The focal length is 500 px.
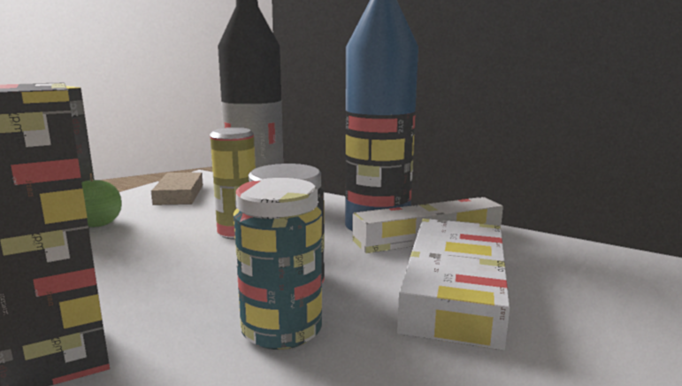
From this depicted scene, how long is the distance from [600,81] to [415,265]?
1.787 ft

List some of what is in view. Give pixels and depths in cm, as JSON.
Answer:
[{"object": "bottle", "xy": [252, 77], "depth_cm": 68.2}, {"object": "box", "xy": [455, 285], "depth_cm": 42.6}]

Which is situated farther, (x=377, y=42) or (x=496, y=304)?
(x=377, y=42)

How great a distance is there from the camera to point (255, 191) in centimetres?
38.3

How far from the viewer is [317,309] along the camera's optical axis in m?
0.41

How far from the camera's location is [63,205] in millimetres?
331

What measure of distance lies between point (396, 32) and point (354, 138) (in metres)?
0.13

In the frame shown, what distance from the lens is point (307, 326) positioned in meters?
0.40

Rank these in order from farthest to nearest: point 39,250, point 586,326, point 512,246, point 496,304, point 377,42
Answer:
1. point 512,246
2. point 377,42
3. point 586,326
4. point 496,304
5. point 39,250

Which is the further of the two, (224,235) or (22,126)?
(224,235)

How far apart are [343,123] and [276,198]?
72.2 cm

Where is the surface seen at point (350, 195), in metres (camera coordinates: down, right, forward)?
(0.003, 0.012, 0.644)

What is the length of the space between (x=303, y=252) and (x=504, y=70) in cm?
64.2

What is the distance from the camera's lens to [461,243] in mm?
516

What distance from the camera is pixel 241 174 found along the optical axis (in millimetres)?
601

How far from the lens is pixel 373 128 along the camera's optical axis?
60.0 cm

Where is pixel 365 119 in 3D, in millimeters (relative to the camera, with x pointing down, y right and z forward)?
(-89, 30, 600)

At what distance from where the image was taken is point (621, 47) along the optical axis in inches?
30.72
